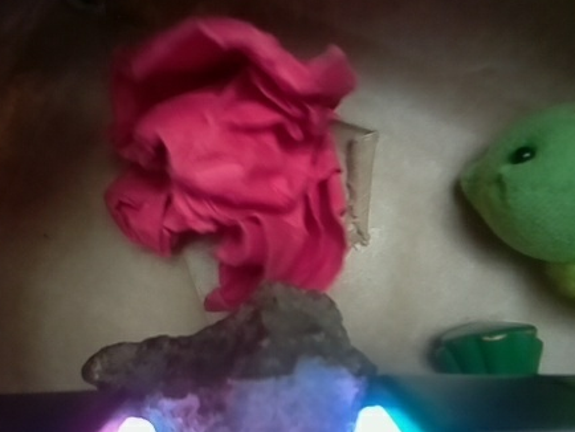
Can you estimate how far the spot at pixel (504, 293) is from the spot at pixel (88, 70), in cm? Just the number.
12.9
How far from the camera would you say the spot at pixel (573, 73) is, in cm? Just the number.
11.2
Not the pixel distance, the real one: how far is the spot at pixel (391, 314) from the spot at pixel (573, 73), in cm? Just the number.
7.4
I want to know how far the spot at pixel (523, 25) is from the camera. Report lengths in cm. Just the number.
10.9
